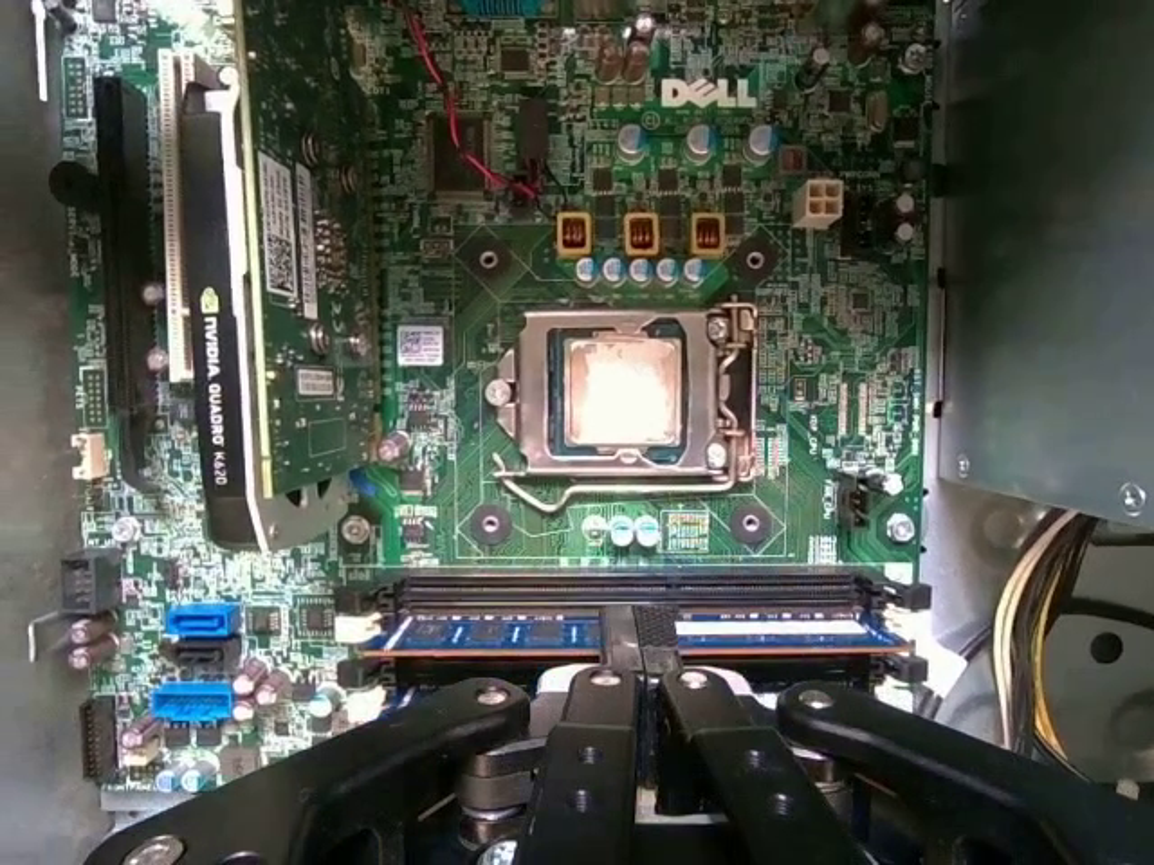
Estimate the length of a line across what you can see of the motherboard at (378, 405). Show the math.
Actual size: about 24.4 cm
Opposite edges: (76, 405), (922, 405)
Size in the image = 922 - 76 = 846 px
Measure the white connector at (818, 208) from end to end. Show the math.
Actual size: about 1.3 cm
Opposite edges: (818, 179), (818, 229)
Size in the image = 229 - 179 = 50 px
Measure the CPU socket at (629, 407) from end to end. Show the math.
Actual size: about 7.3 cm
Opposite edges: (497, 413), (753, 402)
Size in the image = sqrt((753 - 497)^2 + (413 - 402)^2) = 256 px
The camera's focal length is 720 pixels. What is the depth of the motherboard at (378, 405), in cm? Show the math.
Depth = focal length * actual size / size in the image = 720 * 24.4 / 846 = 20.8 cm
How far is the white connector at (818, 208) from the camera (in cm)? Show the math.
Depth = focal length * actual size / size in the image = 720 * 1.3 / 50 = 18.7 cm
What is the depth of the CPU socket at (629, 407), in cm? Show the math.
Depth = focal length * actual size / size in the image = 720 * 7.3 / 256 = 20.5 cm
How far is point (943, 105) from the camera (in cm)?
20.4
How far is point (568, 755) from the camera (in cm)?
9.1
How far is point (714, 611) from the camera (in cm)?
19.7
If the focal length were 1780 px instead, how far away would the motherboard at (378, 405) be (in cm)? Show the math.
Depth = focal length * actual size / size in the image = 1780 * 24.4 / 846 = 51.3 cm
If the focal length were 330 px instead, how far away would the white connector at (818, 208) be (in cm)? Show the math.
Depth = focal length * actual size / size in the image = 330 * 1.3 / 50 = 8.6 cm
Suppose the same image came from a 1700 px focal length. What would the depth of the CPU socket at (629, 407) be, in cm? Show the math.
Depth = focal length * actual size / size in the image = 1700 * 7.3 / 256 = 48.5 cm
